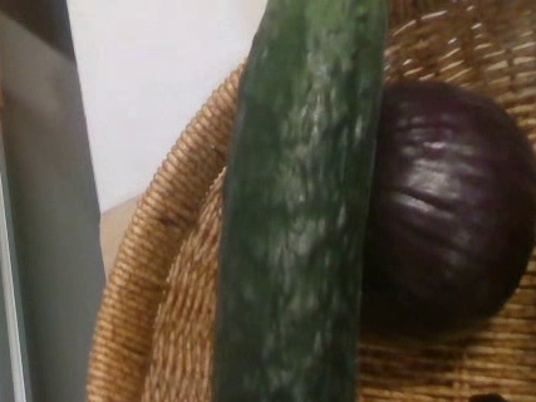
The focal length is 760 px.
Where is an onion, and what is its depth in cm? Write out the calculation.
Position in the image: (456, 191)
Endpoints: (439, 337), (469, 92)
Size in pixels = √((469 − 439)² + (337 − 92)²) = 247 px
Actual size ≈ 7.2 cm
Distance = focal length × actual size / size in pixels = 760 × 7.2 / 247 = 22.2 cm
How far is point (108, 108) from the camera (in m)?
0.358
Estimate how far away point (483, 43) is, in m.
0.246
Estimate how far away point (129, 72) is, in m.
0.355
